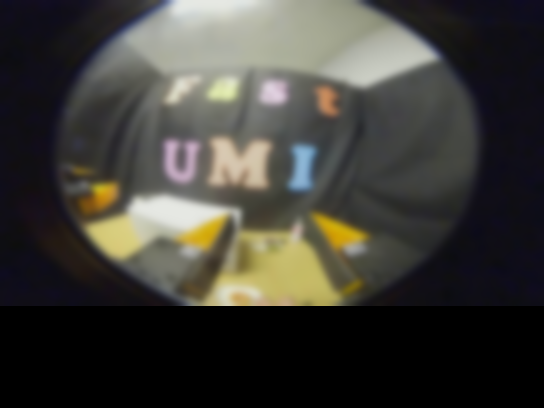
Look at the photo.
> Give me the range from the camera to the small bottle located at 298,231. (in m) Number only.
0.668
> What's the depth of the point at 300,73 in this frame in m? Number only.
0.926
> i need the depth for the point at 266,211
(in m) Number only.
0.805
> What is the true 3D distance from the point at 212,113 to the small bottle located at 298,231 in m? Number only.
0.972
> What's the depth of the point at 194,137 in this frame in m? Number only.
0.792
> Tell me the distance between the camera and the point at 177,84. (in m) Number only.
0.797
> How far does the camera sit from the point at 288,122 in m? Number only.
0.867
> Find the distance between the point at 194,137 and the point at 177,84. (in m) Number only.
0.563
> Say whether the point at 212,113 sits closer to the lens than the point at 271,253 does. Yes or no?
No
